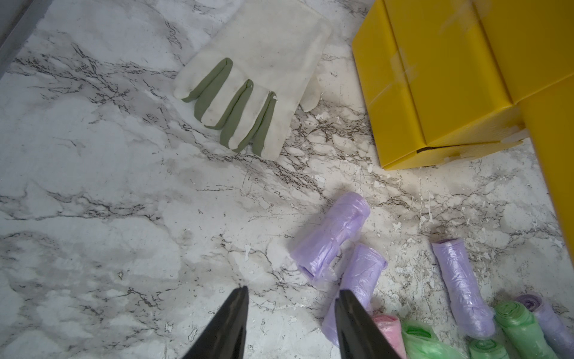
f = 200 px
**How far apart are the drawer at [450, 93] and the spot at pixel [420, 347] in real space, point to point? In centimetres, please. Return JSON.**
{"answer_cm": 24.4}

**How far apart are the spot at pixel [381, 284] and the spot at pixel [526, 28] in real space, point to point? In centimetres, please. Return JSON.**
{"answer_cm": 25.1}

**How far apart are the spot at pixel [85, 163] and the spot at pixel [358, 74] in real space, point to point? In centimetres, please. Return JSON.**
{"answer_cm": 36.0}

**How far apart are the spot at pixel [336, 196] and the spot at pixel [56, 208] in real space, point to point? In centimetres, please. Return JSON.**
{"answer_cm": 28.9}

**Tell me the distance from the viewpoint to the spot at pixel [420, 347]. In centimetres, please. Return JSON.**
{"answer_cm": 21.2}

**the depth at the spot at pixel [85, 163]? In centimetres, please. Return JSON.**
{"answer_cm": 20.2}

**Could you estimate how far the drawer at [450, 93] is from the camera? In centimetres, please. Return JSON.**
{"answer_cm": 18.9}

**In this image, which is closer: the spot at pixel [358, 74] or the spot at pixel [381, 284]? Return JSON.**
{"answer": "spot at pixel [381, 284]"}

